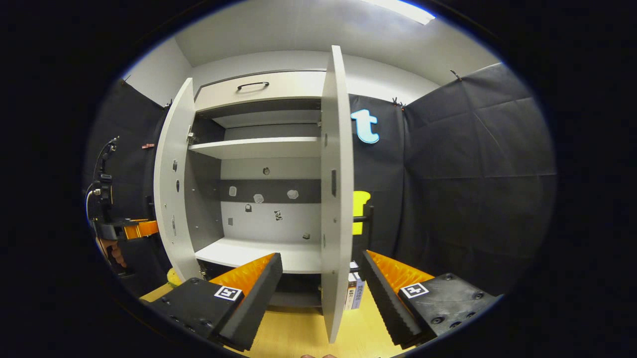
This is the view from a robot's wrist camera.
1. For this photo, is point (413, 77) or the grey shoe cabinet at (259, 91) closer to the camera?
grey shoe cabinet at (259, 91)
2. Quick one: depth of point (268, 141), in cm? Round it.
43
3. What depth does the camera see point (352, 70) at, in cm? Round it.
102
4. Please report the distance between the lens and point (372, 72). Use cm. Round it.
105
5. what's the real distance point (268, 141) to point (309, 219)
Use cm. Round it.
43
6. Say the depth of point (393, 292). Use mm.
66
